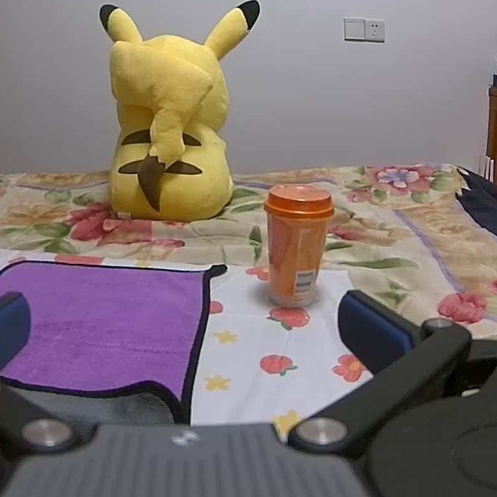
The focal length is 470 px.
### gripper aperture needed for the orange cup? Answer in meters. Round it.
0.07

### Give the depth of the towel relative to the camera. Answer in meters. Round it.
0.49

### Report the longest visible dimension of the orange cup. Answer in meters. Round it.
0.15

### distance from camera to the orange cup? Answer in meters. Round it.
0.51

